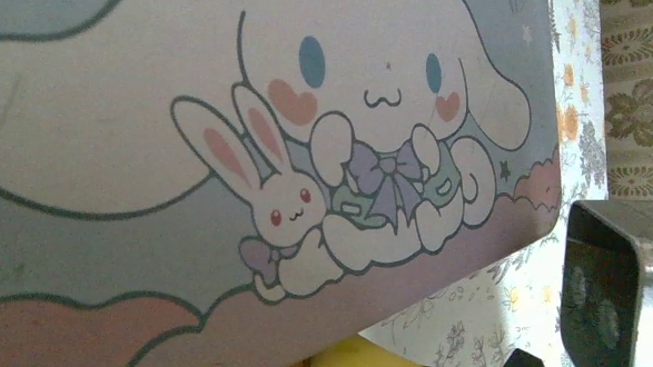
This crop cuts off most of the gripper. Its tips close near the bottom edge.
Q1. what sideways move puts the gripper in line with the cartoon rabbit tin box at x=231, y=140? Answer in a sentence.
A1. In the left-right direction, the cartoon rabbit tin box at x=231, y=140 is displaced from the claw by 0.4 inches to the left.

